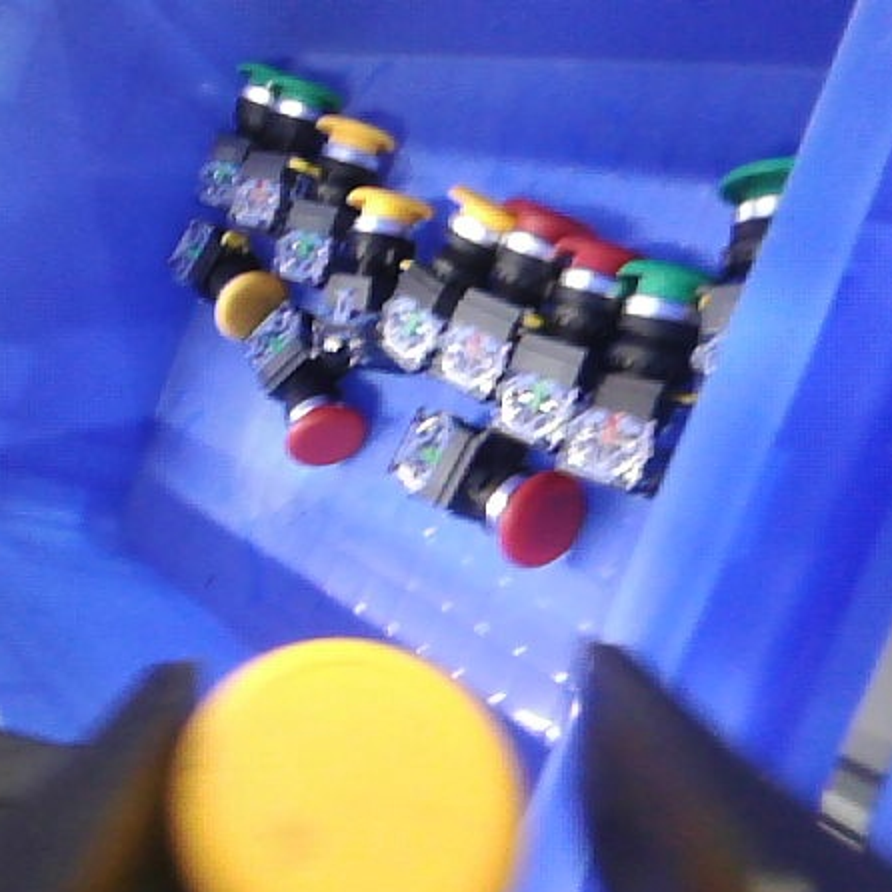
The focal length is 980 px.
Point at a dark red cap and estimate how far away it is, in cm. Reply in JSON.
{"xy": [599, 255], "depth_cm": 33.5}
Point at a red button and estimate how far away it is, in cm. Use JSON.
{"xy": [545, 515], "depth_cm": 36.1}
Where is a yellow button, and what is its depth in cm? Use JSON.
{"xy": [349, 799], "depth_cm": 9.3}
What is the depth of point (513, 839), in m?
0.094
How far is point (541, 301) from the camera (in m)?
0.347
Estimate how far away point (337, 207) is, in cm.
44.3
